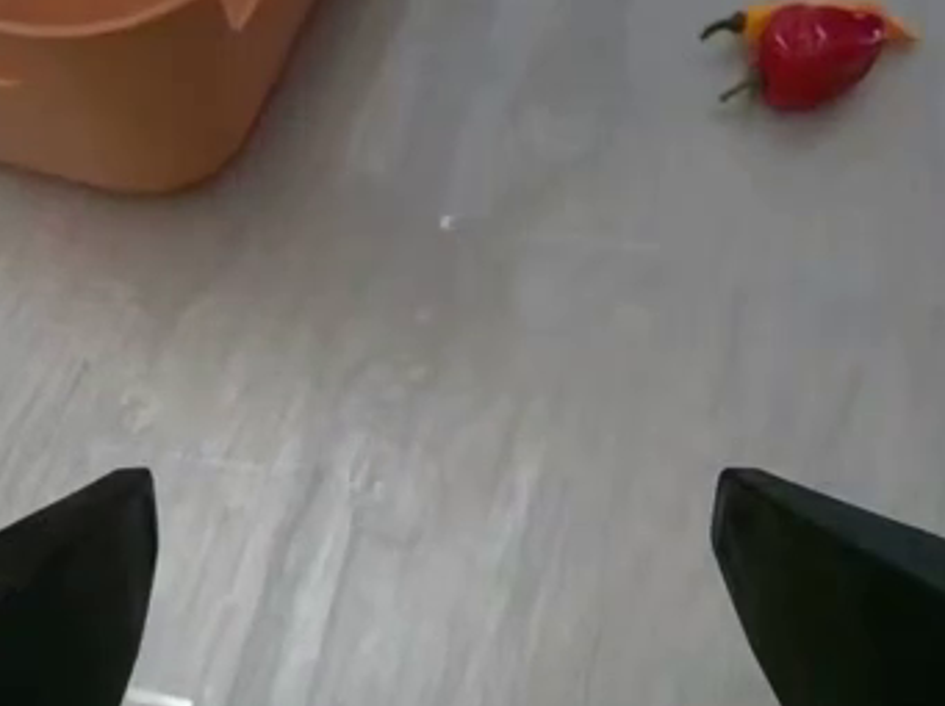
Estimate the left/right move needed to align the gripper with the red pepper seen at column 821, row 45.
Answer:
4.9 inches to the right
Operator question: how far should I jog the arm left/right and up/down to center on the shallow orange plastic bin seen at column 62, row 1?
Answer:
4.5 inches to the left, 2.7 inches up
How far in front of the tool tip does the red pepper seen at column 821, row 45 sit along the gripper's axis, ignoring sideways offset?
Answer:
7.0 inches
what's the forward distance to the shallow orange plastic bin seen at column 62, row 1 from the fingertips along the gripper's pointing direction
Answer:
9.6 inches
